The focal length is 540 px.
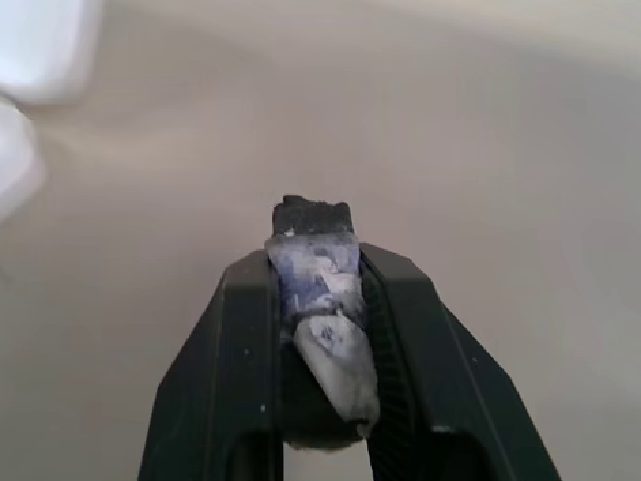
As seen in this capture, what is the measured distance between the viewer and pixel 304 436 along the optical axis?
69mm

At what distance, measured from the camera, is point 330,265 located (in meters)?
0.083

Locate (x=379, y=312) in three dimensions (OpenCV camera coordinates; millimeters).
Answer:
(8, 10, 73)

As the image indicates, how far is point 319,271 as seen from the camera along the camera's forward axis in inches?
3.22

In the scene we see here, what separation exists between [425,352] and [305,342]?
16mm

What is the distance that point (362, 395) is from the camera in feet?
0.230

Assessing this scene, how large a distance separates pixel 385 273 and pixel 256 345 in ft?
0.078

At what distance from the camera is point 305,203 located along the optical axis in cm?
9.6

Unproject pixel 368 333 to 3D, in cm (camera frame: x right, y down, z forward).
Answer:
(0.6, 1.3, 7.6)

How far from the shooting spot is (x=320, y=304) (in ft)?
0.253

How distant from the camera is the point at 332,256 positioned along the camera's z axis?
0.277 ft

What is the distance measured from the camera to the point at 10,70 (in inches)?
6.83

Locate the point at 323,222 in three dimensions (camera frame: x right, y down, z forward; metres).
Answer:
(0.000, -0.003, 0.092)

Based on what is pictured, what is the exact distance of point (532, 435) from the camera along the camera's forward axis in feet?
0.207
